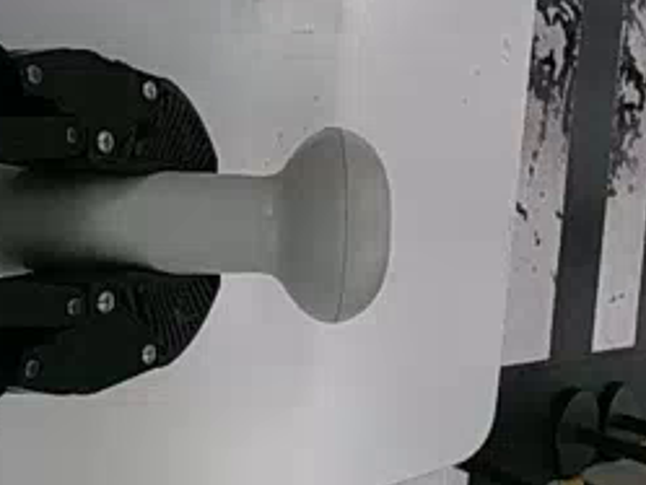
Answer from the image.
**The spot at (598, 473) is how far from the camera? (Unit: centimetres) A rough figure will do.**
207 centimetres

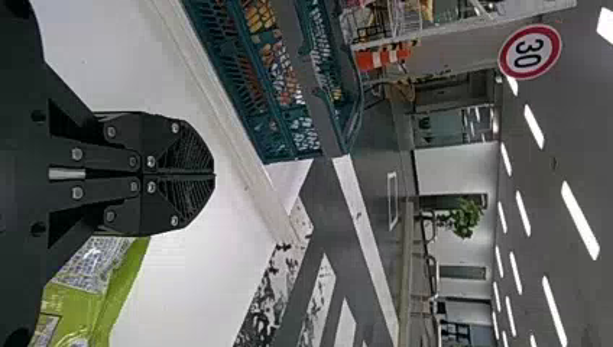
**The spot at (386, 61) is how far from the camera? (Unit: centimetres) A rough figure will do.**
324 centimetres

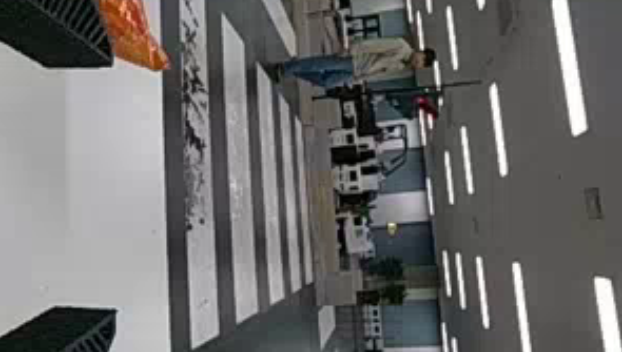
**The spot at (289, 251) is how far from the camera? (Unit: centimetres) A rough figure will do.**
492 centimetres

